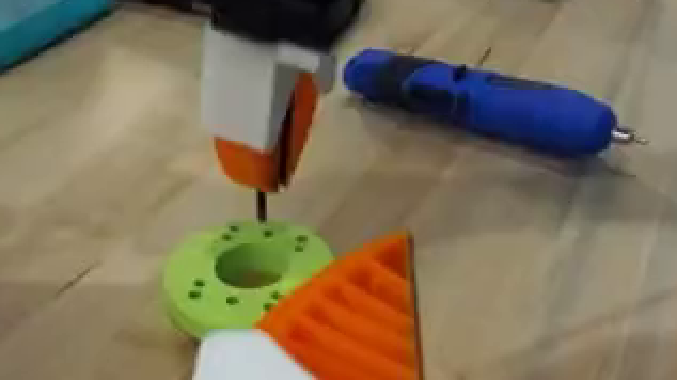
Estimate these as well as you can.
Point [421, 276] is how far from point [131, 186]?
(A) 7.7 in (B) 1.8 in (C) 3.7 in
(A) 7.7 in

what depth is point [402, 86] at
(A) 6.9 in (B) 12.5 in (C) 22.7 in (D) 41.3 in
(C) 22.7 in

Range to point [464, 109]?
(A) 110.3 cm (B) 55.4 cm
(B) 55.4 cm

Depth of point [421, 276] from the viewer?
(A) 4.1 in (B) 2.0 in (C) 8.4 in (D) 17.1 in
(D) 17.1 in

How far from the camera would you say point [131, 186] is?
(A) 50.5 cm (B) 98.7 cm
(A) 50.5 cm

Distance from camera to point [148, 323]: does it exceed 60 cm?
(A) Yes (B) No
(B) No

